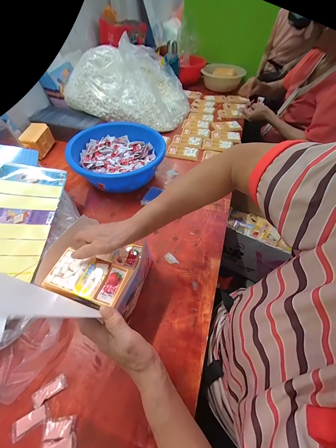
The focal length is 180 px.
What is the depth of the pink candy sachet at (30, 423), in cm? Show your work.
Opposite edges: (11, 436), (47, 408)
Real size: about 7.7 cm
Apparent size = sqrt((47 - 11)^2 + (436 - 408)^2) = 46 px
Depth = focal length * real size / apparent size = 180 * 7.7 / 46 = 30.1 cm
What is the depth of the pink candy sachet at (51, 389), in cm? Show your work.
Opposite edges: (32, 402), (66, 378)
Real size: about 7.4 cm
Apparent size = sqrt((66 - 32)^2 + (402 - 378)^2) = 42 px
Depth = focal length * real size / apparent size = 180 * 7.4 / 42 = 31.7 cm
